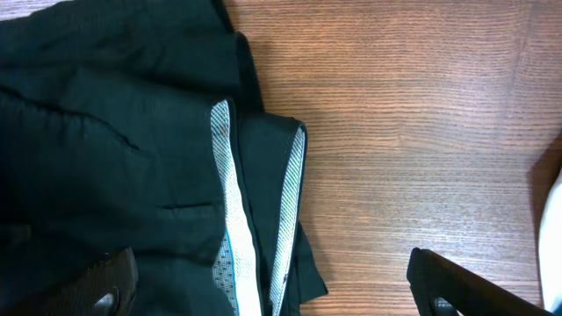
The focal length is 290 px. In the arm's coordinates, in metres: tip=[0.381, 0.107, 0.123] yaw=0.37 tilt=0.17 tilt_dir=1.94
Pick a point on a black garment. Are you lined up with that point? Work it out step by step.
Black garment: pixel (124, 68)
Spot straight below the gripper: (278, 174)
Offset right in the image ≈ -0.115 m
Offset up in the image ≈ 0.067 m
Image right, in the arm's axes = (cos(yaw), sin(yaw)) = (cos(0.37), sin(0.37)) = (0.932, 0.362)
Image up, in the arm's axes = (-sin(yaw), cos(yaw)) = (-0.362, 0.932)
Move = offset right × image right + offset up × image up = -0.115 × (0.932, 0.362) + 0.067 × (-0.362, 0.932) = (-0.131, 0.021) m
Goal = tip + move = (0.381, 0.107) + (-0.131, 0.021) = (0.250, 0.128) m
Length of the move = √((-0.131)² + 0.021²) = 0.133 m
Lined up (within 0.02 m)? 0.133 ≥ 0.02, so no
